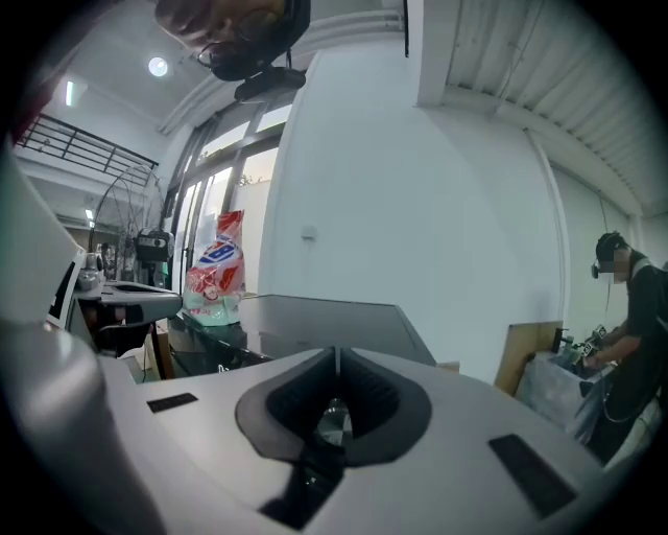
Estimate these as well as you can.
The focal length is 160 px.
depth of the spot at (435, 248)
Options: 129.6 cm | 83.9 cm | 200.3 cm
83.9 cm
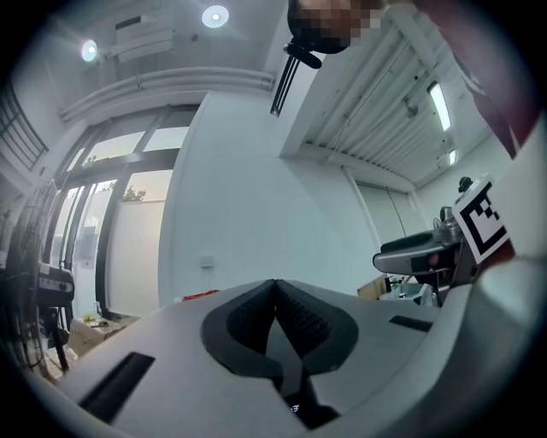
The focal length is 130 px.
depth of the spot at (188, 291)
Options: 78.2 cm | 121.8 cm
78.2 cm
